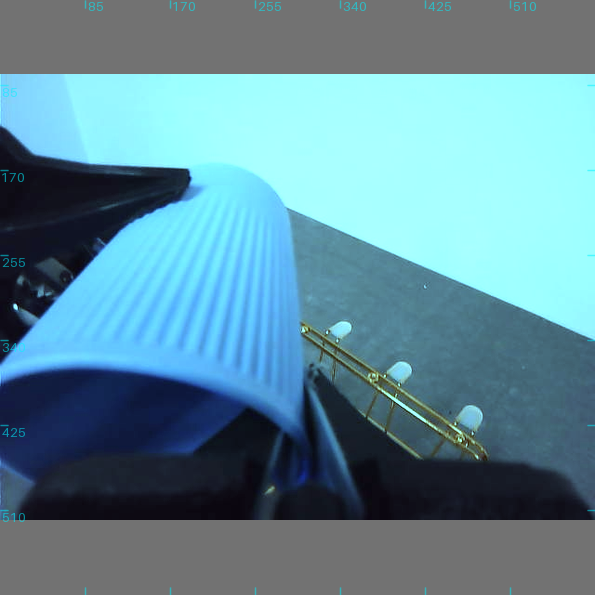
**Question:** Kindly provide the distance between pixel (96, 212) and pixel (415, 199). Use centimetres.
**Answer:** 69.8 cm

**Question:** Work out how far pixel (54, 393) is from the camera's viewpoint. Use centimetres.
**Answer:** 12.8 cm

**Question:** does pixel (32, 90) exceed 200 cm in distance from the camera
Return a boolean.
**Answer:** false

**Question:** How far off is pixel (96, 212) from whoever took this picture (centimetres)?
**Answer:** 13.6 cm

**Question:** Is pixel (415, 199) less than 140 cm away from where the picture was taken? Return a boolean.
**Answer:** true

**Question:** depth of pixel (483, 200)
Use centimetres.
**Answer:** 68.8 cm

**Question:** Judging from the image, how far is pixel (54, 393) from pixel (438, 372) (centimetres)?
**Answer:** 57.7 cm

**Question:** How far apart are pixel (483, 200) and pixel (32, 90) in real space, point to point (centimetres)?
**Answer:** 109.7 cm

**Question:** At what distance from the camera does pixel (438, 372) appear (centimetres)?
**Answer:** 62.8 cm

